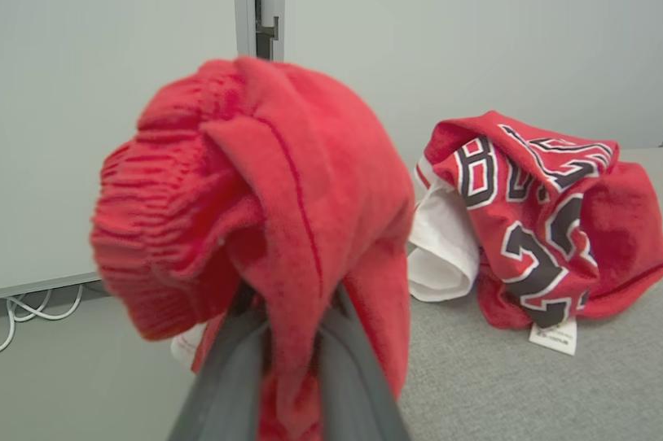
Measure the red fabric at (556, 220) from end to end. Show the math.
Physical span ≈ 13.3 cm
Opposite edges: (521, 123), (592, 317)
Span in pixels = √((592 − 521)² + (317 − 123)²) = 207 px
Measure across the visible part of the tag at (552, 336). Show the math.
Physical span ≈ 2.8 cm
Opposite edges: (529, 336), (576, 336)
Span in pixels = 576 − 529 = 47 px
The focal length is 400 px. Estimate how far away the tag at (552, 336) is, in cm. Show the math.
Depth = focal length × physical span ÷ span in pixels = 400 × 2.8 ÷ 47 = 23.8 cm
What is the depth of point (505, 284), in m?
0.245
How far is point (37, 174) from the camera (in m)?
0.623
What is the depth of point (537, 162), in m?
0.226
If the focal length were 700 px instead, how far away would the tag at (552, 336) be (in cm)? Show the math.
Depth = focal length × physical span ÷ span in pixels = 700 × 2.8 ÷ 47 = 41.7 cm
